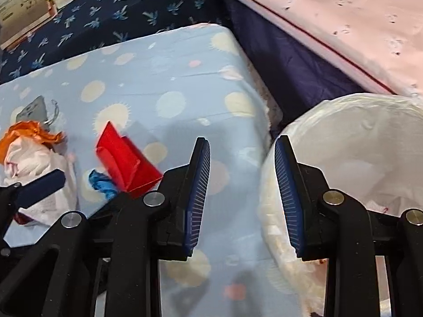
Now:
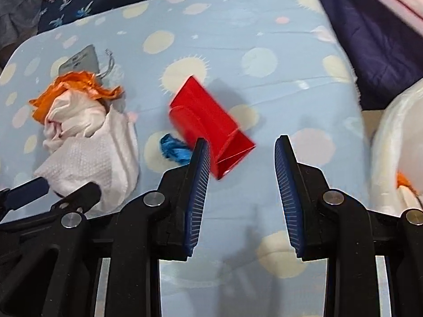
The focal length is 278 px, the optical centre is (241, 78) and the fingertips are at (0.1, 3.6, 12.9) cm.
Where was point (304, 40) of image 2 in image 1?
[211, 81]
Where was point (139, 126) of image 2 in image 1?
[77, 165]
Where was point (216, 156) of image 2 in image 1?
[126, 187]
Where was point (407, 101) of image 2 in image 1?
[296, 129]
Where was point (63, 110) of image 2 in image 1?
[18, 153]
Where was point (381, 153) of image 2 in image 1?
[268, 178]
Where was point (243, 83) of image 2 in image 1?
[157, 124]
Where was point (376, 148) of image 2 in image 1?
[264, 174]
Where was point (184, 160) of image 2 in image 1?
[105, 190]
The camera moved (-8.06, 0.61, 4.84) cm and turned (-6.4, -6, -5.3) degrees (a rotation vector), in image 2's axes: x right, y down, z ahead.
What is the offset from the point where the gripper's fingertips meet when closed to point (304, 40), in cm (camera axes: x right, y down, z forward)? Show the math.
Same point in image 1: (211, 81)
Lens distortion: small
Without the rotation = (211, 81) rotated by (6.4, 6, 5.3) degrees = (241, 48)
Shift in x = 241 - 304 = -63 px
Pixels from centre = 241 - 241 = 0 px
Depth = (focal length * move right - pixels from centre * move ahead) / shift = (278 * (-8.06) - 0 * 4.84) / (-63) = (-2240.68 - 0) / (-63) = -2240.68 / (-63) = 35.6 cm
Right of the camera = (x - centre x) * depth / focal length = (304 - 241) * 35.6 / 278 = 8.1 cm
Down from the camera = (y - centre y) * depth / focal length = (40 - 78) * 35.6 / 278 = -4.9 cm
Offset = (right, down, depth) - fingertips = (8.1, -4.9, 35.6) - (0.1, 3.6, 12.9) = (8.0, -8.5, 22.7) cm
Is that point where the fingertips would close? no
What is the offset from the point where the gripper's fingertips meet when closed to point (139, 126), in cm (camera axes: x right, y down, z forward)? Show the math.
Same point in image 1: (77, 165)
Lens distortion: too large to triangulate
Depth: about 30.2 cm
Right of the camera: about -11.8 cm
Down from the camera: about 5.7 cm
Offset = (right, down, depth) - fingertips = (-11.8, 5.7, 30.2) - (0.1, 3.6, 12.9) = (-11.9, 2.1, 17.3) cm
Is that point where the fingertips would close? no
